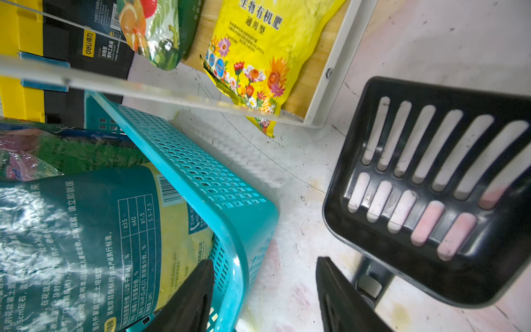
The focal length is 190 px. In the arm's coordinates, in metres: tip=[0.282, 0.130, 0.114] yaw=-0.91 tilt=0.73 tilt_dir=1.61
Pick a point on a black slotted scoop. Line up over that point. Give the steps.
Black slotted scoop: pixel (428, 196)
Spot straight below the gripper: (328, 213)
Gap right in the image ≈ 0.071 m
Gap up in the image ≈ 0.027 m
Image right, in the arm's axes = (cos(yaw), sin(yaw)) = (cos(-0.91), sin(-0.91)) = (0.614, -0.790)
Image up, in the arm's axes = (-sin(yaw), cos(yaw)) = (0.790, 0.614)
Move = gap right × image right + gap up × image up = 0.071 × (0.614, -0.790) + 0.027 × (0.790, 0.614) = (0.065, -0.040) m
New position = tip + move = (0.282, 0.130) + (0.065, -0.040) = (0.347, 0.090) m
Distance to move = √(0.065² + (-0.040)²) = 0.076 m
Lined up before the move (within 0.02 m)? 0.076 ≥ 0.02, so no
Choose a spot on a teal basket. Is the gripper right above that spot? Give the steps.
Teal basket: pixel (240, 215)
Spot straight below the gripper: (328, 213)
Gap right in the image ≈ -0.047 m
Gap up in the image ≈ 0.008 m
Image right, in the arm's axes = (cos(yaw), sin(yaw)) = (cos(-0.91), sin(-0.91)) = (0.614, -0.790)
Image up, in the arm's axes = (-sin(yaw), cos(yaw)) = (0.790, 0.614)
Move = gap right × image right + gap up × image up = -0.047 × (0.614, -0.790) + 0.008 × (0.790, 0.614) = (-0.023, 0.042) m
New position = tip + move = (0.282, 0.130) + (-0.023, 0.042) = (0.259, 0.172) m
Distance to move = √((-0.023)² + 0.042²) = 0.048 m
Lined up (within 0.02 m)? 0.048 ≥ 0.02, so no
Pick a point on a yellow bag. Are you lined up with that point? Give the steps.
Yellow bag: pixel (266, 32)
Spot straight below the gripper: (328, 213)
Gap right in the image ≈ -0.030 m
Gap up in the image ≈ 0.137 m
Image right, in the arm's axes = (cos(yaw), sin(yaw)) = (cos(-0.91), sin(-0.91)) = (0.614, -0.790)
Image up, in the arm's axes = (-sin(yaw), cos(yaw)) = (0.790, 0.614)
Move = gap right × image right + gap up × image up = -0.030 × (0.614, -0.790) + 0.137 × (0.790, 0.614) = (0.090, 0.108) m
New position = tip + move = (0.282, 0.130) + (0.090, 0.108) = (0.372, 0.238) m
Distance to move = √(0.090² + 0.108²) = 0.141 m
Lined up (within 0.02 m)? 0.141 ≥ 0.02, so no
